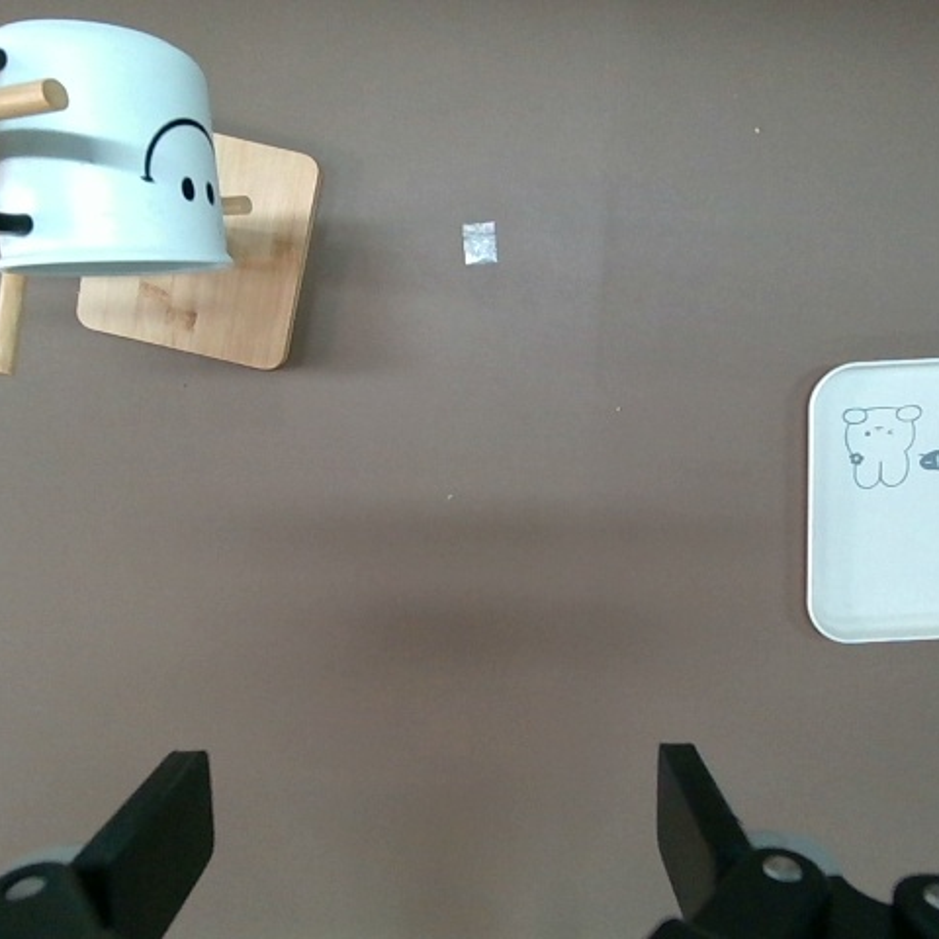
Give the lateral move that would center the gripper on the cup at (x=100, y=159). 5.4 in to the left
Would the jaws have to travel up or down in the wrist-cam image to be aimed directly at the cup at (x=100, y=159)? Up
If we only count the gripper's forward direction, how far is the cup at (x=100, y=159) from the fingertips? 5.4 in
